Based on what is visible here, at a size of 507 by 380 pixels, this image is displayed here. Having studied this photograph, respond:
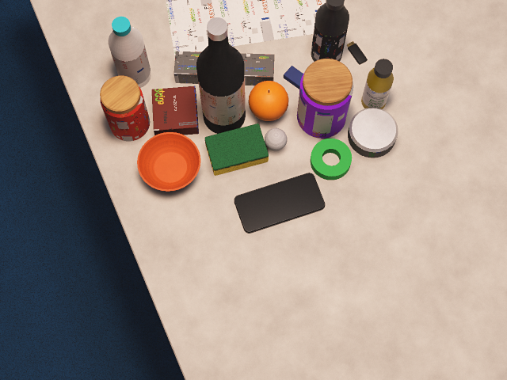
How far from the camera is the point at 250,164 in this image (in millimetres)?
1432

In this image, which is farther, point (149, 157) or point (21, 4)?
point (21, 4)

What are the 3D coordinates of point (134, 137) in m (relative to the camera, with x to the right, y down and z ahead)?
(-0.209, -0.092, 1.443)

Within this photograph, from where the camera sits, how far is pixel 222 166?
55.53 inches

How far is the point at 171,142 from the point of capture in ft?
4.732

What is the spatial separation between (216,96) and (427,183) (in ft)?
1.316

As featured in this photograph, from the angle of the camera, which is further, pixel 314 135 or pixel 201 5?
pixel 201 5

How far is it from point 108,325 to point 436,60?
1159 millimetres

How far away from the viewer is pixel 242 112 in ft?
4.675

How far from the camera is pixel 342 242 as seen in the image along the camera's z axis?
1.396 meters

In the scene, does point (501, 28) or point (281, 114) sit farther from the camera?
point (501, 28)

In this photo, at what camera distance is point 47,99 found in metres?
2.424

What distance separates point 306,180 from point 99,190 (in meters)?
1.042

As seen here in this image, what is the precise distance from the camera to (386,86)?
4.568ft

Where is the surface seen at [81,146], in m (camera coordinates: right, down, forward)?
(-0.493, -0.124, 2.372)

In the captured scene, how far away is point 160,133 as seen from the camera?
144.9 centimetres

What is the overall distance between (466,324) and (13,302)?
132.2cm
